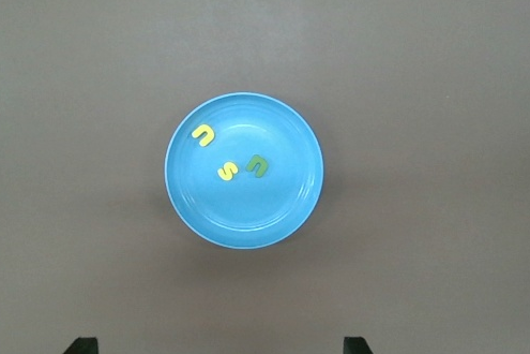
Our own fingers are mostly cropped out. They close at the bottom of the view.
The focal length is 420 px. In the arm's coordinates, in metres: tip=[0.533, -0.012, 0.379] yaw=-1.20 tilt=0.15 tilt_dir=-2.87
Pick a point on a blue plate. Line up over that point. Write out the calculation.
Blue plate: pixel (243, 163)
Spot straight below the gripper: (244, 167)
Offset right in the image ≈ -0.001 m
Offset up in the image ≈ 0.005 m
Image right, in the arm's axes = (cos(yaw), sin(yaw)) = (cos(-1.20), sin(-1.20)) = (0.362, -0.932)
Image up, in the arm's axes = (-sin(yaw), cos(yaw)) = (0.932, 0.362)
Move = offset right · image right + offset up · image up = -0.001 · (0.362, -0.932) + 0.005 · (0.932, 0.362) = (0.004, 0.003) m
New position = tip + move = (0.533, -0.012) + (0.004, 0.003) = (0.537, -0.009) m
Distance to move = √(0.004² + 0.003²) = 0.005 m
Lined up already (within 0.02 m)? 0.005 < 0.02, so yes
